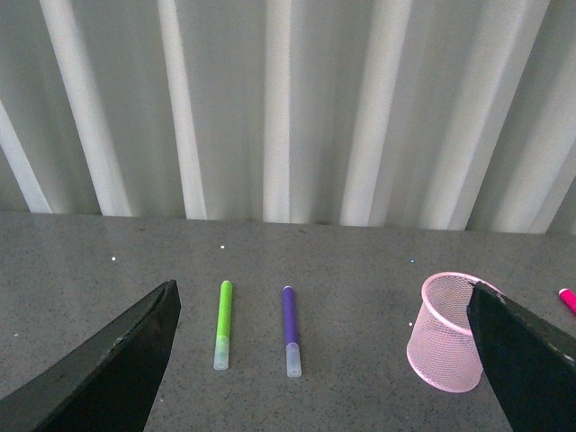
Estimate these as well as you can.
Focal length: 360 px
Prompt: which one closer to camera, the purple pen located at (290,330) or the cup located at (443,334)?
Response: cup

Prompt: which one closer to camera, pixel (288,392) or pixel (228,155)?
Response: pixel (288,392)

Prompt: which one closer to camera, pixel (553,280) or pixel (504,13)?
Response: pixel (504,13)

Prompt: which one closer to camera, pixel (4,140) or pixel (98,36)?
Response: pixel (98,36)

